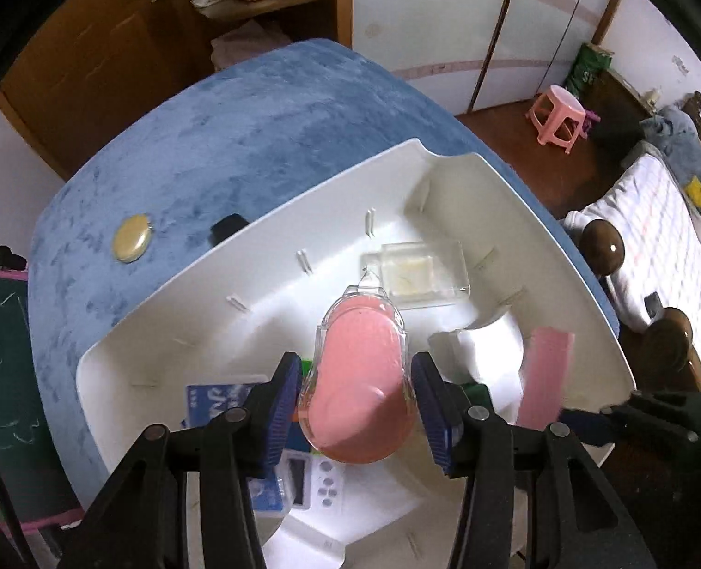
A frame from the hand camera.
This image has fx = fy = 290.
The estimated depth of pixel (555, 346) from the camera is 10.8 cm.
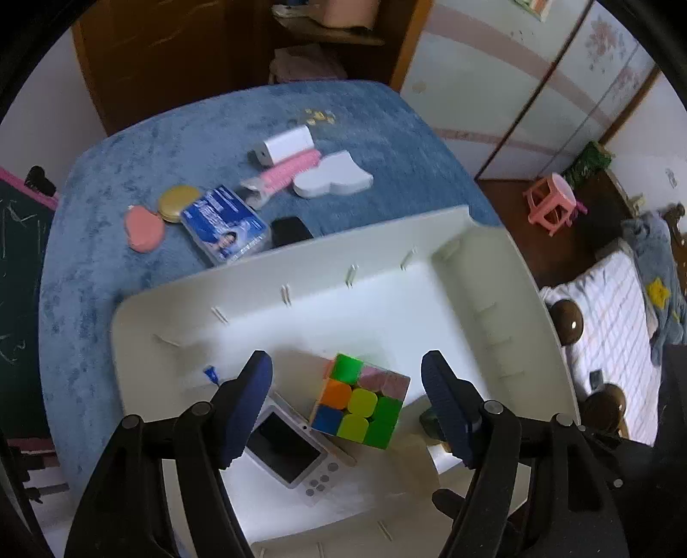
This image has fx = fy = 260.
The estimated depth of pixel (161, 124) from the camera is 29.1 cm.
